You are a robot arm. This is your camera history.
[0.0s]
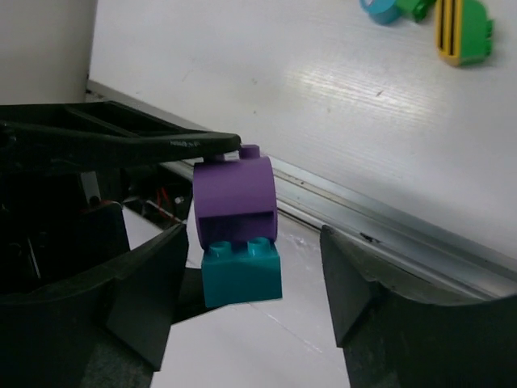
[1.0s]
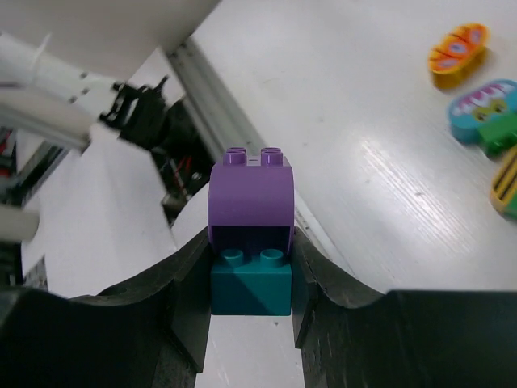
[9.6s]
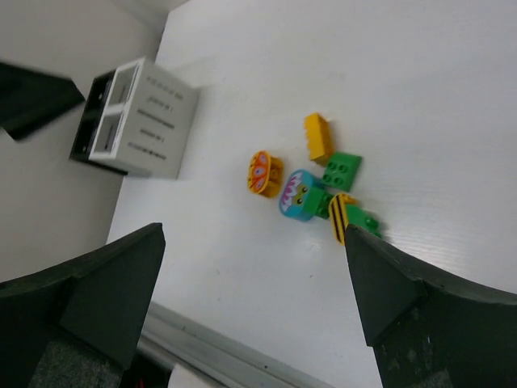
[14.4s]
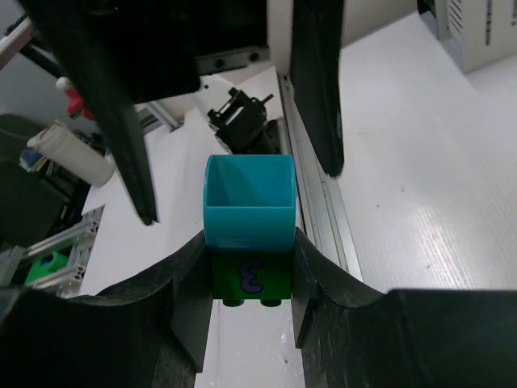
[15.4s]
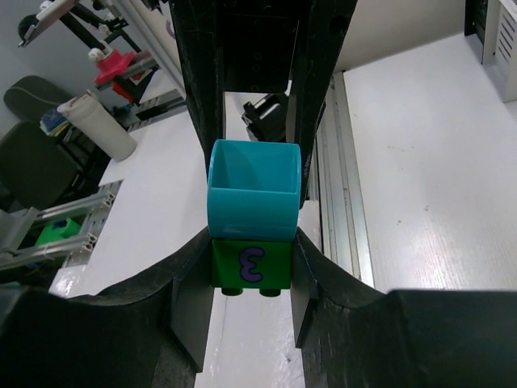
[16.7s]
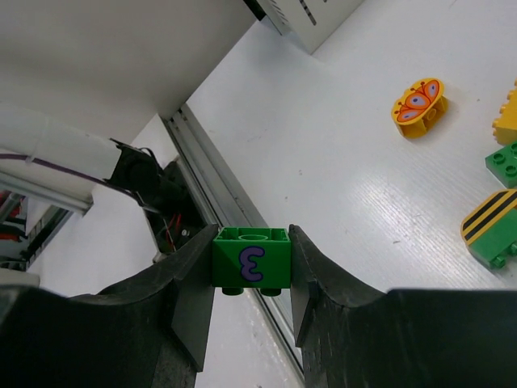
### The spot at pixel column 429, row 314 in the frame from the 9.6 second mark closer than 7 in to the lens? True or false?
true

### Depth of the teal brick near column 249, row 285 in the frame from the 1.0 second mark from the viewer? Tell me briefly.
It's about 4.6 in away.

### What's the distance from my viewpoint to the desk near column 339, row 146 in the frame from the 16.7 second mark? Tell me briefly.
16.7 in from the camera.

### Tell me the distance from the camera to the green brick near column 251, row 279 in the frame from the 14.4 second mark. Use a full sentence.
The green brick near column 251, row 279 in the frame from the 14.4 second mark sits about 4.8 in away.

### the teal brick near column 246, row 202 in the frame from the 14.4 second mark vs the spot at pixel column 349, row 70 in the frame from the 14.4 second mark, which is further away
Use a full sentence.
It's the spot at pixel column 349, row 70 in the frame from the 14.4 second mark.

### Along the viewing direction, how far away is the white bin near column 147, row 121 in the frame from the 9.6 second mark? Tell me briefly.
22.2 in, roughly.

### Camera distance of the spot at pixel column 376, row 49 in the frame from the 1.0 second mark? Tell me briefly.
Around 16.4 in.

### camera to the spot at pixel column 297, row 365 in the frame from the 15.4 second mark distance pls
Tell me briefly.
About 14.8 in from the camera.

